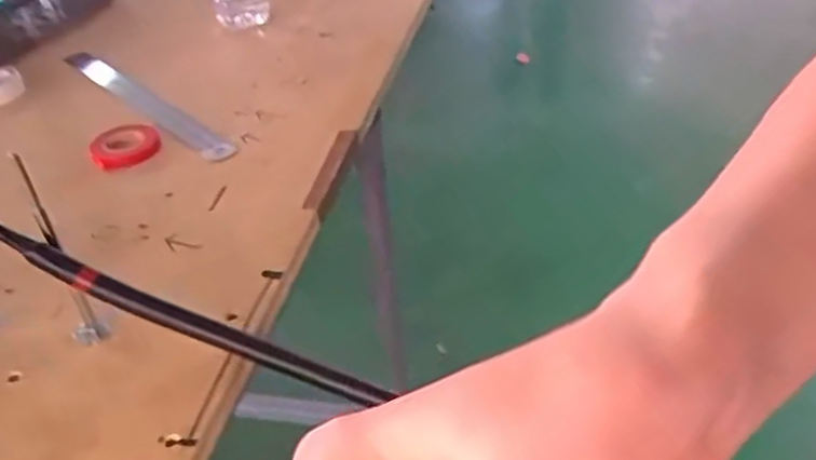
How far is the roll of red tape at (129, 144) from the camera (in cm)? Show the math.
Opposite edges: (90, 156), (159, 136)
Real size ≈ 6.5 cm
Size in pixels = sqrt((159 - 90)^2 + (156 - 136)^2) = 72 px
Focal length ≈ 760 px
Distance = focal length * real size / size in pixels = 760 * 6.5 / 72 = 68.6 cm
